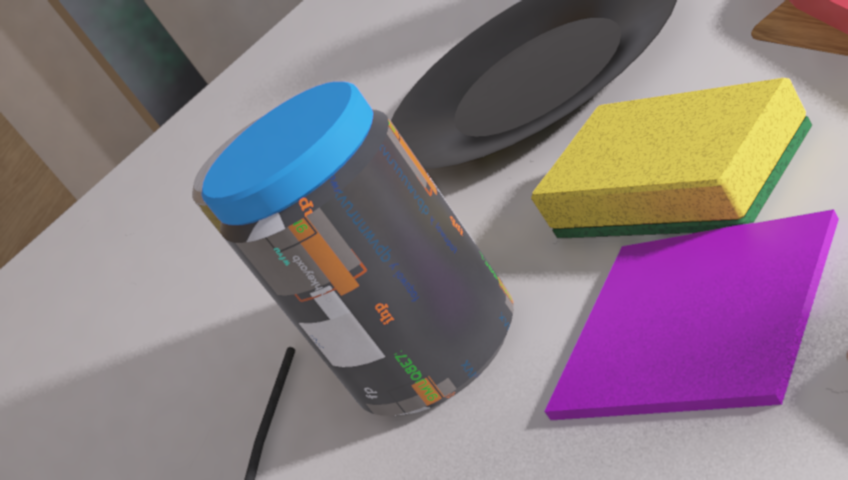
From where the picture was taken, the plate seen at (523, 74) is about 757 millimetres away.
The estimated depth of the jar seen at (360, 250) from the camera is 489 millimetres.
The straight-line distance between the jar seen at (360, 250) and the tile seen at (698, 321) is 136 millimetres.
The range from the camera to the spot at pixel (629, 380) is 463 millimetres.
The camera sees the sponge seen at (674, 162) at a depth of 524 millimetres.
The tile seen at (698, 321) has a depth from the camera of 468 millimetres.
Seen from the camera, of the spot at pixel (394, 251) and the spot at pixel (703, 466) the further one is the spot at pixel (394, 251).
